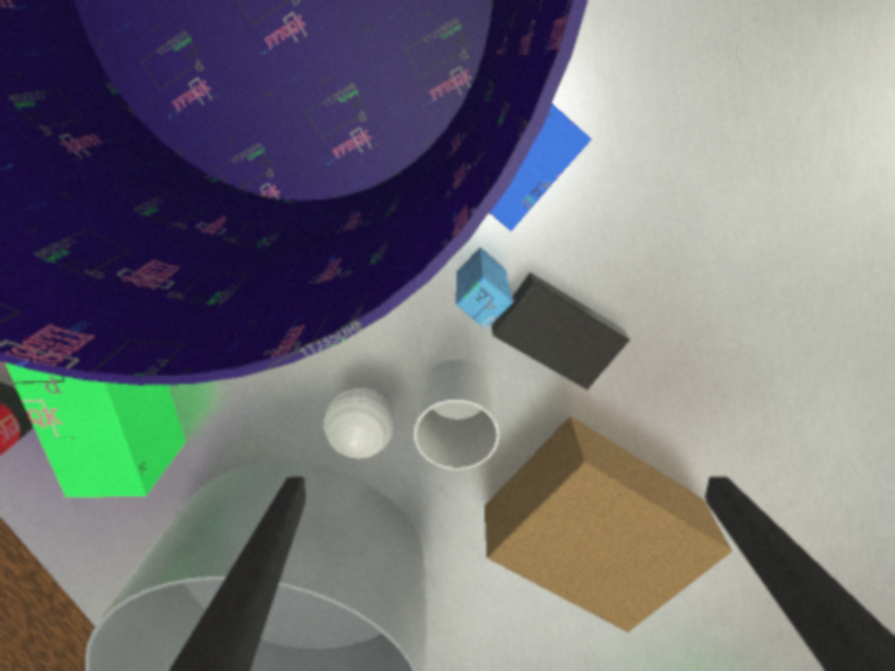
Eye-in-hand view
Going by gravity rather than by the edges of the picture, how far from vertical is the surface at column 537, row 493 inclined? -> 1°
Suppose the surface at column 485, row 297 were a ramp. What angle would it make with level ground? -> 0°
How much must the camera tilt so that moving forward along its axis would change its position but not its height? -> 64°
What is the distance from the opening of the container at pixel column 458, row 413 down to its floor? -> 4.6 centimetres
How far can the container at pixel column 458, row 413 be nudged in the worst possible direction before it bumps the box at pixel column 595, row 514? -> 4.8 centimetres
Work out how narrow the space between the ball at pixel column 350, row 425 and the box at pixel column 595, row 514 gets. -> 9.2 centimetres
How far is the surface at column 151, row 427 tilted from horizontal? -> 90°
